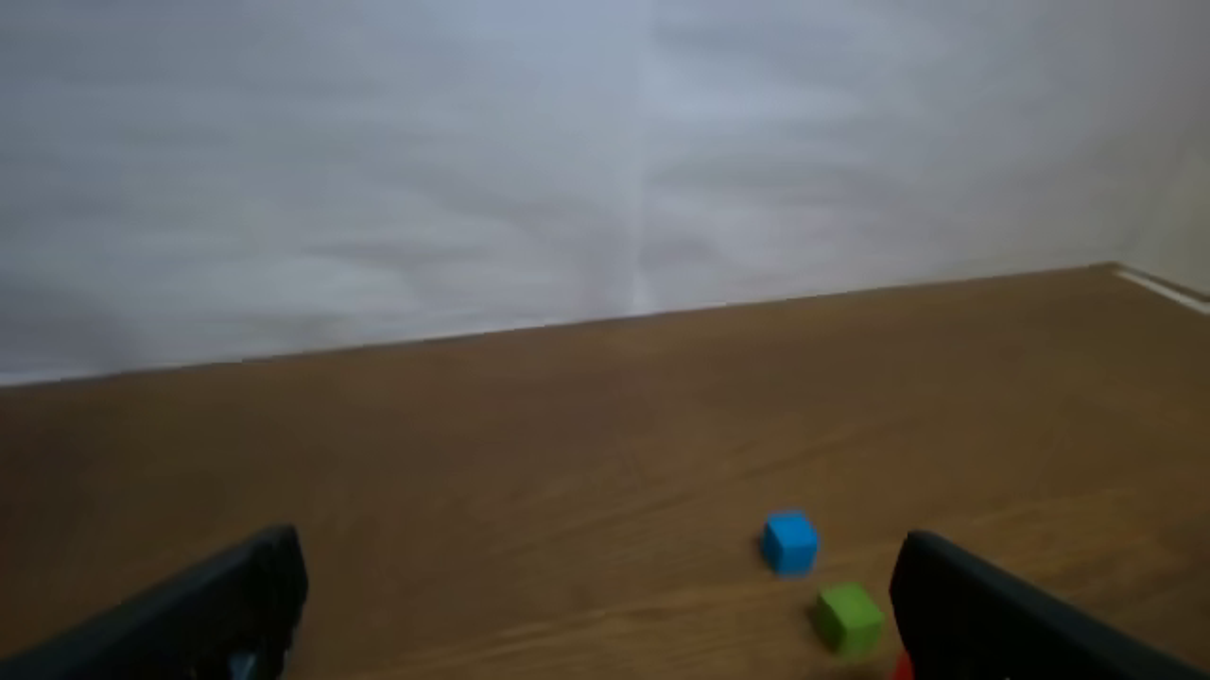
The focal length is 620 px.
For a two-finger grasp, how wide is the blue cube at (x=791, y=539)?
around 3.5 cm
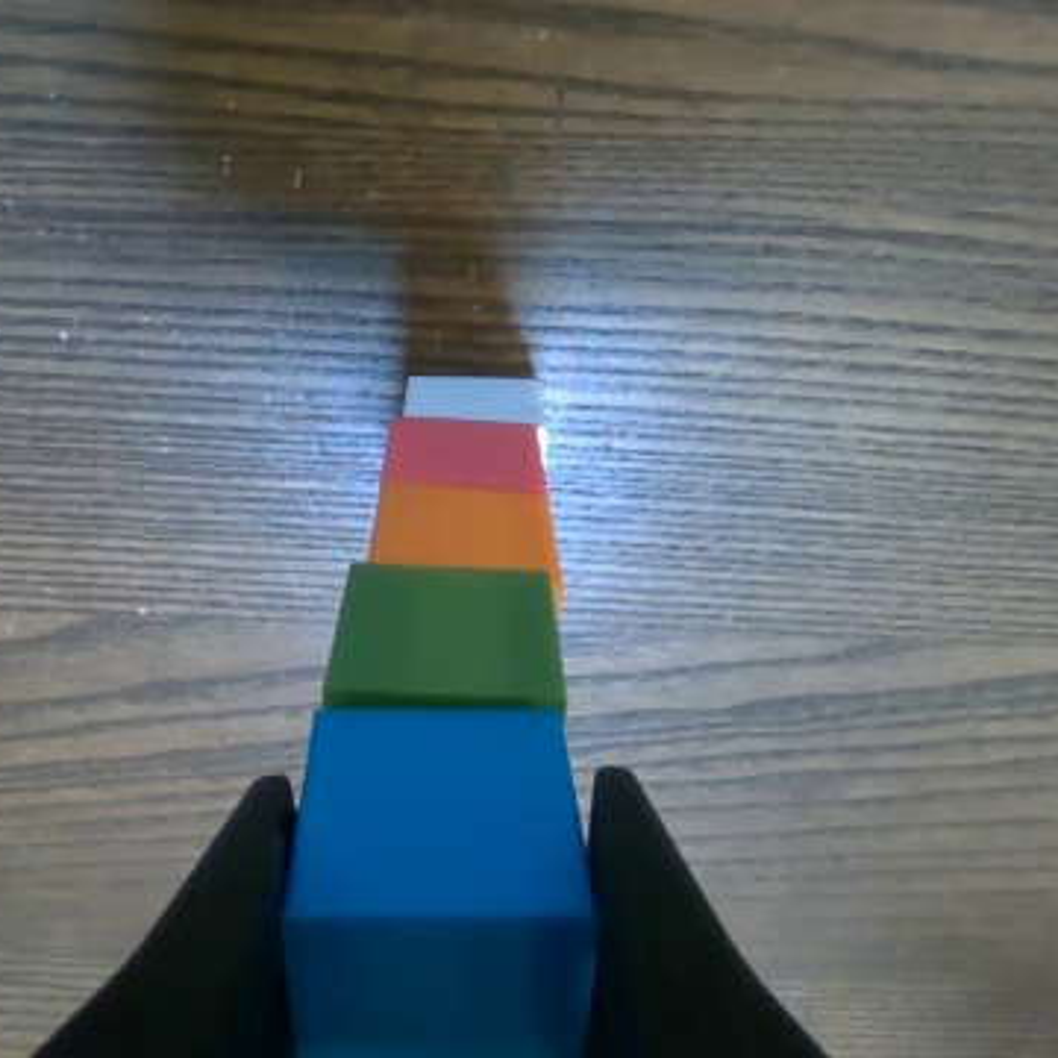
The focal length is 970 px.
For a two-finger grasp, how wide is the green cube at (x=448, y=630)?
around 2.4 cm
